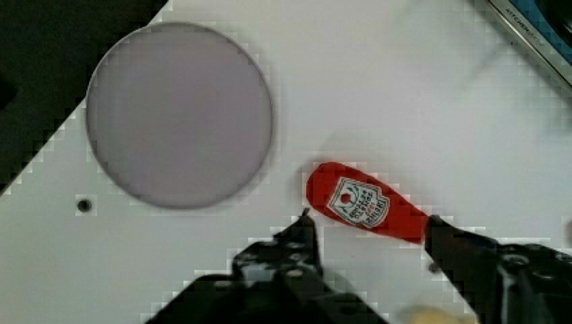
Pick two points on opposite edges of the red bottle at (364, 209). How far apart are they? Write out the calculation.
Physical size ≈ 6.4 cm
Opposite edges: (358, 227), (377, 180)
Apparent size = √((377 - 358)² + (227 - 180)²) = 51 px
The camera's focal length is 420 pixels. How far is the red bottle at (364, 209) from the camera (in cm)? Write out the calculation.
Depth = focal length × physical size / apparent size = 420 × 6.4 / 51 = 52.7 cm
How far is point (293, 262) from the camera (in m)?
0.12
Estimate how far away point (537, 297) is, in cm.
10.1
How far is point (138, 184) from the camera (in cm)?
51.8
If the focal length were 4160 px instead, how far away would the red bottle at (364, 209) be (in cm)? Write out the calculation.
Depth = focal length × physical size / apparent size = 4160 × 6.4 / 51 = 522.0 cm
